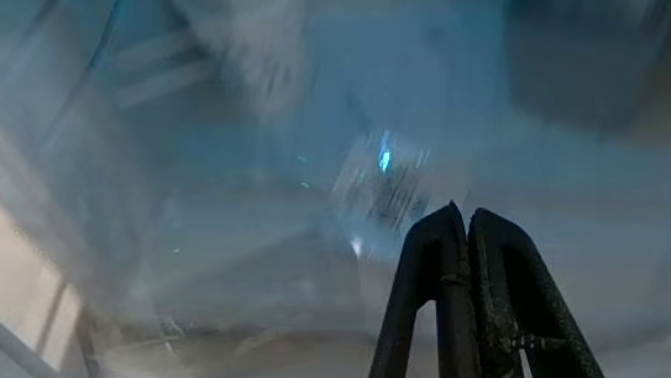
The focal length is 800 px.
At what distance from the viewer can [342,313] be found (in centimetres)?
44.8

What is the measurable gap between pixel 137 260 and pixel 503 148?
21.9 cm

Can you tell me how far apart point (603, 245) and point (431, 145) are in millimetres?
117

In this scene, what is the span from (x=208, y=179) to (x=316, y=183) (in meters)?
0.067

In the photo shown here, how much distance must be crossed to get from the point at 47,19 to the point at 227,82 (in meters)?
0.135

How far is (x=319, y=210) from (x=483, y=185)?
0.096 m

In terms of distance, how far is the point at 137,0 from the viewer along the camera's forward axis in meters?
0.430

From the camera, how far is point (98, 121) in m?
0.408

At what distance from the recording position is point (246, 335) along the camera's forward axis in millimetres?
467

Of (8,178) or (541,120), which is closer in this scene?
(8,178)

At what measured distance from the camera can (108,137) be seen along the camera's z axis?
0.416 metres

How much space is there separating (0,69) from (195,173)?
0.541 feet

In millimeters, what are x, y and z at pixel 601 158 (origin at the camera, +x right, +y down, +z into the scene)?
(151, -17, 448)

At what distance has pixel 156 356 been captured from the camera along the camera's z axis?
481 mm

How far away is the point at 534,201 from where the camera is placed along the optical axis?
0.445 meters

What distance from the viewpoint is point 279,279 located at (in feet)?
1.492

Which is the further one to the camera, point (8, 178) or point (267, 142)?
point (267, 142)

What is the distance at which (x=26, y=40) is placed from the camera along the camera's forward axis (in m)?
0.356

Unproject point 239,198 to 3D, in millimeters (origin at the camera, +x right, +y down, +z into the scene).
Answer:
(-57, 6, 479)

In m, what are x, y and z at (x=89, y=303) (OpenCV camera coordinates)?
(-0.136, 0.064, 0.450)
